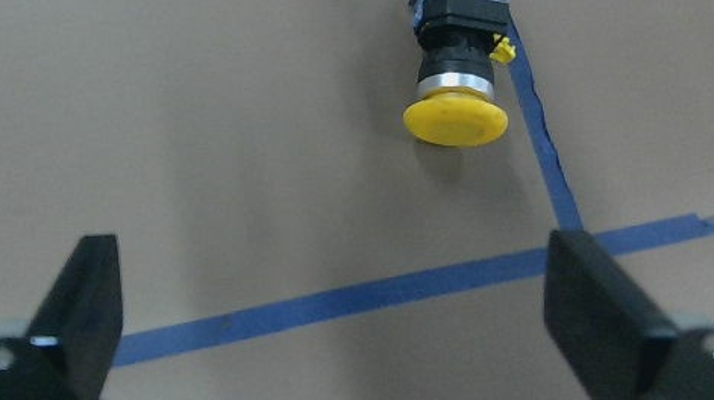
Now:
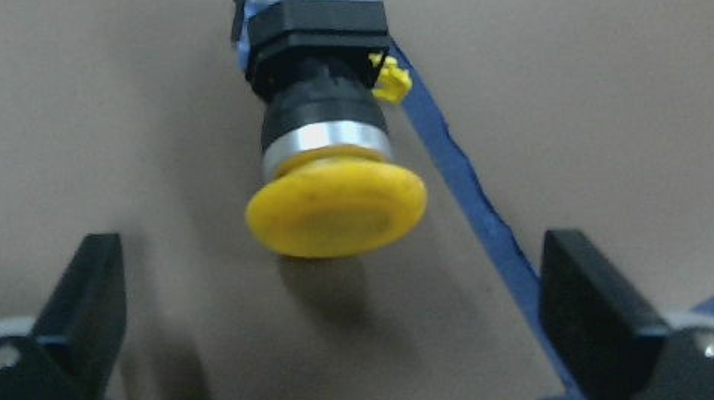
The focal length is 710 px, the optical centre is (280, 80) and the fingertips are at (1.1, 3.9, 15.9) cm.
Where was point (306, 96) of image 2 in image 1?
[450, 55]
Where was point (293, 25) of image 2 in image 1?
[450, 10]
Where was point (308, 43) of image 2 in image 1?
[457, 23]
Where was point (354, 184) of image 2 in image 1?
[467, 110]
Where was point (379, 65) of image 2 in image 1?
[498, 41]
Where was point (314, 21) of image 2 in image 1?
[464, 10]
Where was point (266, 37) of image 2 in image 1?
[433, 14]
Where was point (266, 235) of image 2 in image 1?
[412, 128]
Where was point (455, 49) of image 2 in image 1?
[553, 32]
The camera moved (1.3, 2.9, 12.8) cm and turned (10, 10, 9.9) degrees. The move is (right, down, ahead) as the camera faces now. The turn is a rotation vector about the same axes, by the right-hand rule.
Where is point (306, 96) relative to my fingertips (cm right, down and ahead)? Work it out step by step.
Same point in image 1: (450, 55)
Lens distortion: small
With the camera's turn undone = (450, 55) rotated by (-10, -10, -9.9) degrees = (328, 160)
Shift in y = 160 - 96 = 64 px
Pixels from centre = 160 - 80 = 80 px
Depth = (focal length · move down - pixels from centre · move ahead) / shift = (710 · 2.9 - 80 · 12.8) / 64 = (2059 - 1024) / 64 = 1035 / 64 = 16.2 cm
Right of the camera = (x - centre x) · depth / focal length = (306 - 280) · 16.2 / 710 = 0.6 cm
Down from the camera = (y - centre y) · depth / focal length = (96 - 80) · 16.2 / 710 = 0.4 cm
From the fingertips = (right, down, depth) - fingertips = (0.6, 0.4, 16.2) - (1.1, 3.9, 15.9) = (-0.5, -3.5, 0.3) cm
Between the fingers? no
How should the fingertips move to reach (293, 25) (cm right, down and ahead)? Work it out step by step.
Same point in image 1: (450, 10)
Lens distortion: small
With the camera's turn undone = (450, 10) rotated by (-10, -10, -9.9) degrees = (319, 117)
Shift in y = 117 - 25 = 92 px
Pixels from centre = 117 - 80 = 37 px
Depth = (focal length · move down - pixels from centre · move ahead) / shift = (710 · 2.9 - 37 · 12.8) / 92 = (2059 - 473.6) / 92 = 1585.4 / 92 = 17.2 cm
Right of the camera = (x - centre x) · depth / focal length = (293 - 280) · 17.2 / 710 = 0.3 cm
Down from the camera = (y - centre y) · depth / focal length = (25 - 80) · 17.2 / 710 = -1.3 cm
From the fingertips = (right, down, depth) - fingertips = (0.3, -1.3, 17.2) - (1.1, 3.9, 15.9) = (-0.8, -5.2, 1.3) cm
Between the fingers? no
